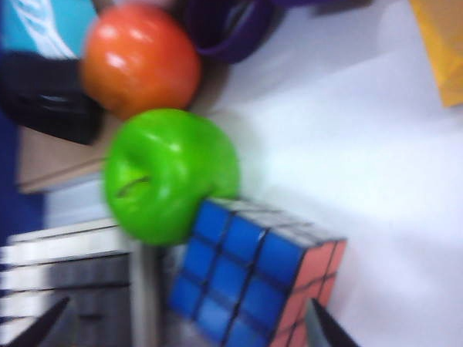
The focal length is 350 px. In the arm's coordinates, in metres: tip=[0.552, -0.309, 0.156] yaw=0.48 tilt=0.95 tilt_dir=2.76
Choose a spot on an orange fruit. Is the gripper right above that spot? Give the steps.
Orange fruit: pixel (140, 58)
Spot straight below the gripper: (304, 277)
Offset right in the image ≈ -0.093 m
Offset up in the image ≈ 0.114 m
Image right, in the arm's axes = (cos(yaw), sin(yaw)) = (cos(0.48), sin(0.48)) = (0.887, 0.462)
Image up, in the arm's axes = (-sin(yaw), cos(yaw)) = (-0.462, 0.887)
Move = offset right · image right + offset up · image up = -0.093 · (0.887, 0.462) + 0.114 · (-0.462, 0.887) = (-0.135, 0.058) m
Target = tip + move = (0.552, -0.309) + (-0.135, 0.058) = (0.417, -0.251) m
Distance to move = √((-0.135)² + 0.058²) = 0.147 m
Lined up (within 0.02 m)? 0.147 ≥ 0.02, so no
